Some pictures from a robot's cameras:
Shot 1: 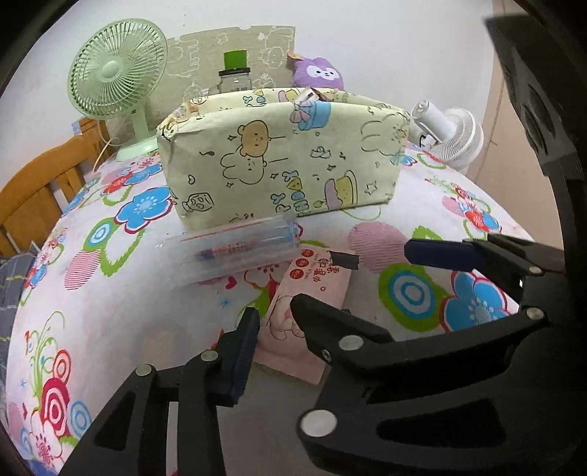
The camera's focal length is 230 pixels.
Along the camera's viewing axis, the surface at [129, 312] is 127 millimetres out.
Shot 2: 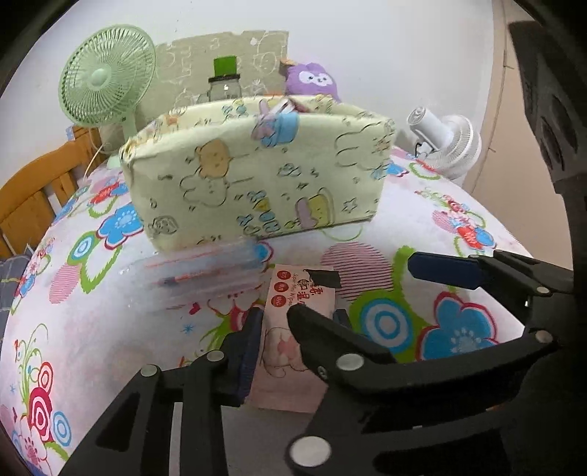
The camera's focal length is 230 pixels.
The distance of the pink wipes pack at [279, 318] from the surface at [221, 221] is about 78 millimetres.
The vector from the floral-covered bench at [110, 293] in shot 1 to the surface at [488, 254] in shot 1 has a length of 264 millimetres.
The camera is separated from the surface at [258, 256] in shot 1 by 149 millimetres.
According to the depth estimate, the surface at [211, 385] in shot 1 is 62 millimetres from the camera.
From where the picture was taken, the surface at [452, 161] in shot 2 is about 557 millimetres away.
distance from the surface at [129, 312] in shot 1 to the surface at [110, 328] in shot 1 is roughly 21 millimetres
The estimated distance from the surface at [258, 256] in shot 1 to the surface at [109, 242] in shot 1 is 171 millimetres.
